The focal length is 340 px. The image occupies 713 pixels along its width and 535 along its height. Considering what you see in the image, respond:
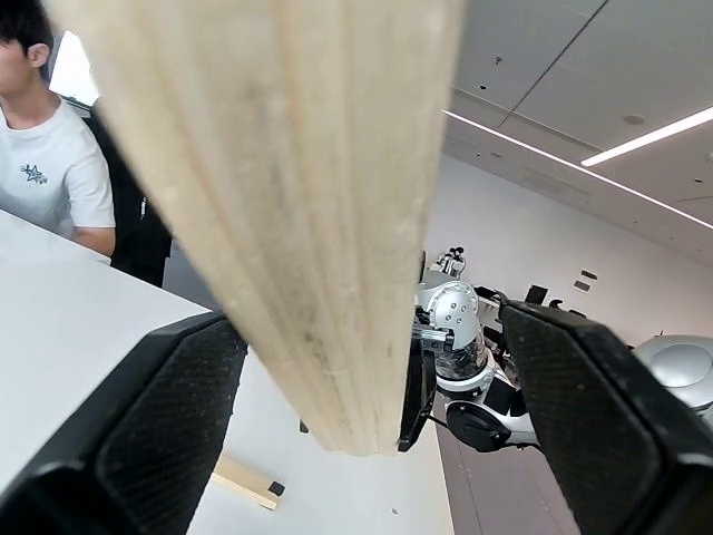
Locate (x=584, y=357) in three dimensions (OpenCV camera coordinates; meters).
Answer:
(0.039, 0.012, 0.062)

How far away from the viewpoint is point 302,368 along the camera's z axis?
0.289 feet

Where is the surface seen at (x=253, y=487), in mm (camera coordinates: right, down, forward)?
(-119, 206, 353)

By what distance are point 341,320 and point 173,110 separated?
0.047 m

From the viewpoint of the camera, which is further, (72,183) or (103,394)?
(72,183)

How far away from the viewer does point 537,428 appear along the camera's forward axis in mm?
80

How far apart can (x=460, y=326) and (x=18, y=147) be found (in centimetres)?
116.2

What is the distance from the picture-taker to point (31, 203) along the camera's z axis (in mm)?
870

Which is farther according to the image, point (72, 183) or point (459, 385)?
point (72, 183)

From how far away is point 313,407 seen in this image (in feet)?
0.354

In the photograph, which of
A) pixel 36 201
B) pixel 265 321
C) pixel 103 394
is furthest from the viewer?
pixel 36 201

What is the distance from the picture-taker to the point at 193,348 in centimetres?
6.7

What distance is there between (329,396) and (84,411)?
2.34 inches

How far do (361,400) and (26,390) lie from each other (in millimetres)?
441

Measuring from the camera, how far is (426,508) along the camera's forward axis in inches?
17.08

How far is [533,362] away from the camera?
0.259ft

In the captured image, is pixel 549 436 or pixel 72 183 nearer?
pixel 549 436

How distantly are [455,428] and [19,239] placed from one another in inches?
33.73

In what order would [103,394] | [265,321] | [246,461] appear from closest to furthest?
[103,394] < [265,321] < [246,461]

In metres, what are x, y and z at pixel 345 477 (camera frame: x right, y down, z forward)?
(-0.028, 0.237, 0.428)

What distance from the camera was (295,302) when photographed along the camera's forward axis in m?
0.070

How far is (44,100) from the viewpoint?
82.8 cm

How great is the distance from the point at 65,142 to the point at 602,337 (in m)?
1.223
